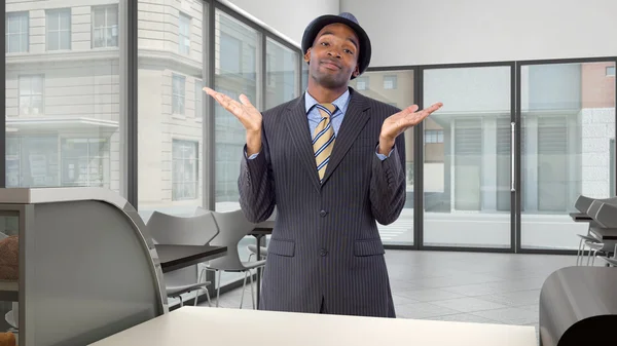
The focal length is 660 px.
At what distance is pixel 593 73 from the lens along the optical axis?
884cm

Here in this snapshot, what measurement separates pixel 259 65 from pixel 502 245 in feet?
14.5

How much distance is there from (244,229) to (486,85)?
5.56 metres

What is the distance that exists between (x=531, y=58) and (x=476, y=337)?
8.58 m

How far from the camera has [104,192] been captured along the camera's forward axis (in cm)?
114

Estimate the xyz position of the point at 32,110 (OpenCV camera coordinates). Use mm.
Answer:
(-1545, -351, 3719)

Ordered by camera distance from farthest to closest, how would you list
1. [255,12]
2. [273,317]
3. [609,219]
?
1. [255,12]
2. [609,219]
3. [273,317]

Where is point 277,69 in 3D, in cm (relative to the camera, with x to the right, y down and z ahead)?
(-37, -122, 780)

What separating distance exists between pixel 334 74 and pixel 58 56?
2.66m

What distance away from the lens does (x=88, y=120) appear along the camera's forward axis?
4.25m

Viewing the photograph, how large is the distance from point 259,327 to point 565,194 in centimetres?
857

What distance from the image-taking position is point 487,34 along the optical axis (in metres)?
9.18

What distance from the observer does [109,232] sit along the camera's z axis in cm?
117

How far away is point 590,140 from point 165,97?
6163 millimetres

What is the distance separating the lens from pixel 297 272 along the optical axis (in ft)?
6.14

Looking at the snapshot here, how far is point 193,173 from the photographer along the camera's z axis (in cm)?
572

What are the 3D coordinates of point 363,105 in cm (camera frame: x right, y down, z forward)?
(16, -20, 198)

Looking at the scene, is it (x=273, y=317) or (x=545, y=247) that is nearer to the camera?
(x=273, y=317)

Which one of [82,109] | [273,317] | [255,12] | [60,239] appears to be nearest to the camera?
[60,239]

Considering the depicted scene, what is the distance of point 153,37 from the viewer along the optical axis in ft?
16.4

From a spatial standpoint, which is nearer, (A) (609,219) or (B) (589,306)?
(B) (589,306)

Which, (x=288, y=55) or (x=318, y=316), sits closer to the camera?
(x=318, y=316)

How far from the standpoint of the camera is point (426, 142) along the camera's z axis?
376 inches
